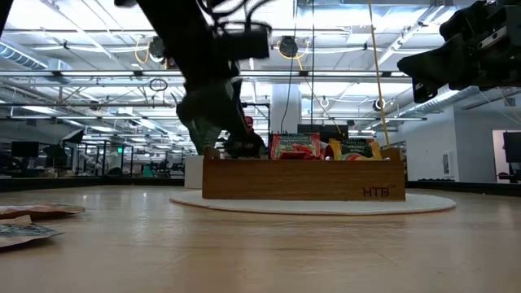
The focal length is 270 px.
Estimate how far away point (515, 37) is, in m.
0.283
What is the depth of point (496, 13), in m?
0.311
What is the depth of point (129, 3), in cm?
28.5
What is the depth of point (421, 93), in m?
0.460
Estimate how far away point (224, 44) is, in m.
0.291
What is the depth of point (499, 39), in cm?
31.2
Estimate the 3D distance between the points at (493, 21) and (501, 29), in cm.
3.3
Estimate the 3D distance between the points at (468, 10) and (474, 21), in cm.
1.7
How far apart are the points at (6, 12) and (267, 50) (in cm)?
39.5
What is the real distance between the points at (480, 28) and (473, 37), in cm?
1.4
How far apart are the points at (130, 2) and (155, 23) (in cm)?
3.6
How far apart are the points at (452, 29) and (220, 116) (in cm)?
37.2
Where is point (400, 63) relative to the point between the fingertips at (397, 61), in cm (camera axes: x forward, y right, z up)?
-0.5, 0.1, -0.4
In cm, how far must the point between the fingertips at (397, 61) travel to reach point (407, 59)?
1.2
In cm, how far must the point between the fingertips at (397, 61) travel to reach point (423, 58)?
3.2
